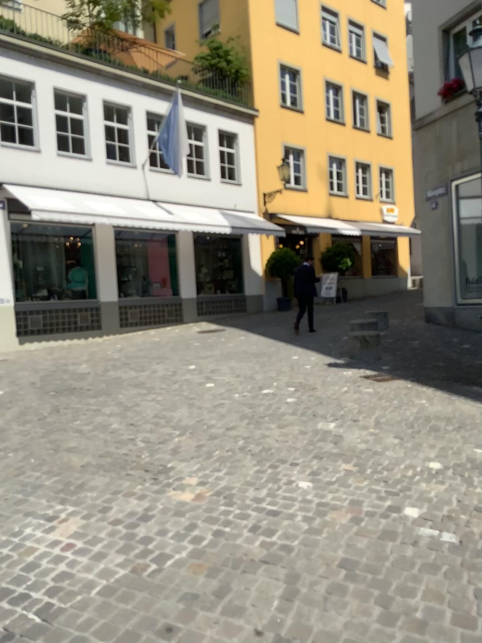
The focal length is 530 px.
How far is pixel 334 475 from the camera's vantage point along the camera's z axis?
143 inches

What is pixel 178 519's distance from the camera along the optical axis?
10.3 feet

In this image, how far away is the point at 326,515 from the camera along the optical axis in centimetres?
308

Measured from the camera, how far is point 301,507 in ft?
10.5

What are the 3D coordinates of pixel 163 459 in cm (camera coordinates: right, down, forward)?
(-62, 110, 413)

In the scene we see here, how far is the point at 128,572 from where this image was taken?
2.61 m

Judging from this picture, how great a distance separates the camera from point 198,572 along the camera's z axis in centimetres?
257

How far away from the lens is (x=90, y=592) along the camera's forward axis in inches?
97.4

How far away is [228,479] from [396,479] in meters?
1.14

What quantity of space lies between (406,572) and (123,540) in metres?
1.50

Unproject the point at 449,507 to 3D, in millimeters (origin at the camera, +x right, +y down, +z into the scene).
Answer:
(1220, 1104, 3100)

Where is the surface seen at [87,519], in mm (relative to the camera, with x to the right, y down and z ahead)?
(-926, 1202, 3164)

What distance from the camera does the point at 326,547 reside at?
2.74 meters

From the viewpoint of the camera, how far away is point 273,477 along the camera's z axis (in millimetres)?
3654
